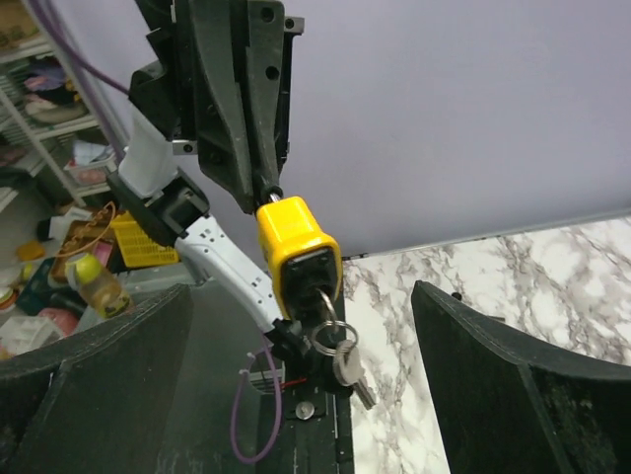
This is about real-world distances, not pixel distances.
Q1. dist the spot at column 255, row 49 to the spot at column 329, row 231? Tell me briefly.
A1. Estimated: 657 mm.

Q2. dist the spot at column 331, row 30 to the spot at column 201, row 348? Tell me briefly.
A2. Estimated: 619 mm.

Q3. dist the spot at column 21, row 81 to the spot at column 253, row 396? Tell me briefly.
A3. Estimated: 2313 mm.

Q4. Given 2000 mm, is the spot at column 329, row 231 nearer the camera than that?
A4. Yes.

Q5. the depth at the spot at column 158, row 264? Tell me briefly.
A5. I'd say 1966 mm.

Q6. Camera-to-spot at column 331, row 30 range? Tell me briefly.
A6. 601 mm.

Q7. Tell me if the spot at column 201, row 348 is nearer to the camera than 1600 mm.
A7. Yes.

